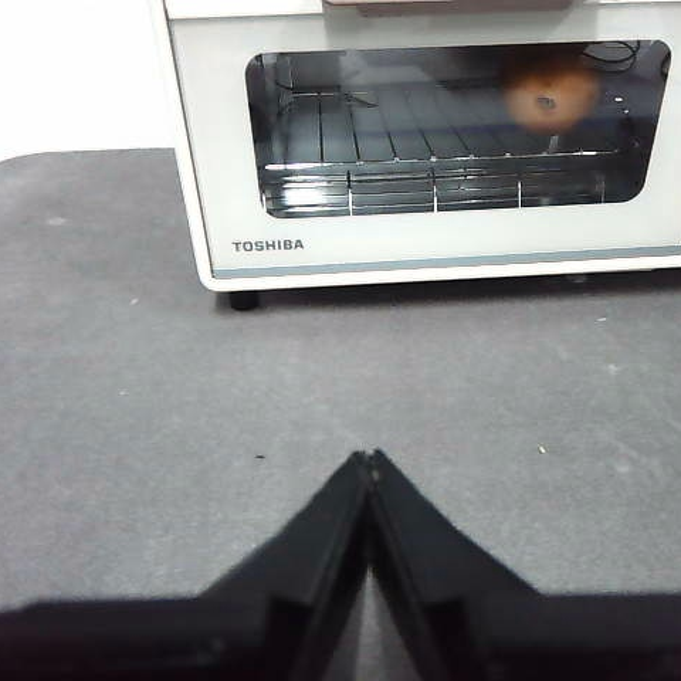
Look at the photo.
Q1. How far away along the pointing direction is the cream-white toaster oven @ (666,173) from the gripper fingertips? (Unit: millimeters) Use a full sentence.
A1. Projected onto the approach axis, the distance from the fingertips to the cream-white toaster oven @ (666,173) comes to 271 mm.

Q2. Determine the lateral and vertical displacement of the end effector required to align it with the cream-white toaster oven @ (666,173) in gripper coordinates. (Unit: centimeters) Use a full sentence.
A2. In the tool frame, pointing the fingers straight at the cream-white toaster oven @ (666,173) calls for a shift of 16.8 cm right and 3.2 cm up.

